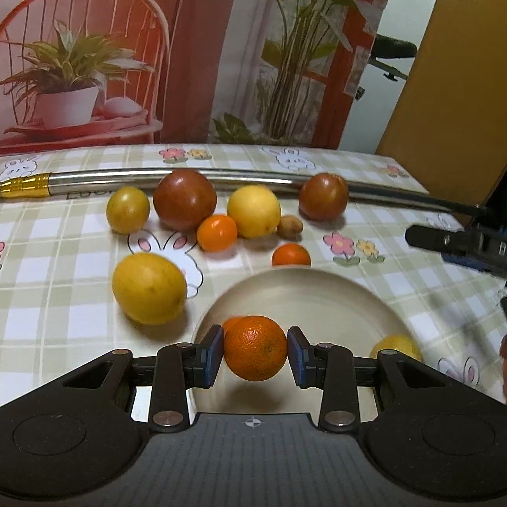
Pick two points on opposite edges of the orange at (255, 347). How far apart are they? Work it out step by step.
Real size ≈ 3.3 cm
Edge pixels: (255, 315), (255, 381)
Apparent size = 381 − 315 = 66 px
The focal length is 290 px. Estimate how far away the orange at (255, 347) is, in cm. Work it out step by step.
Depth = focal length × real size ÷ apparent size = 290 × 3.3 ÷ 66 = 14.5 cm
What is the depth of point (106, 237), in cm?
25.9
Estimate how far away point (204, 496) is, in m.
0.04
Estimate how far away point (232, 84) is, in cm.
53.6
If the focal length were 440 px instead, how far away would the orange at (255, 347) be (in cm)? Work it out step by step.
Depth = focal length × real size ÷ apparent size = 440 × 3.3 ÷ 66 = 22.0 cm
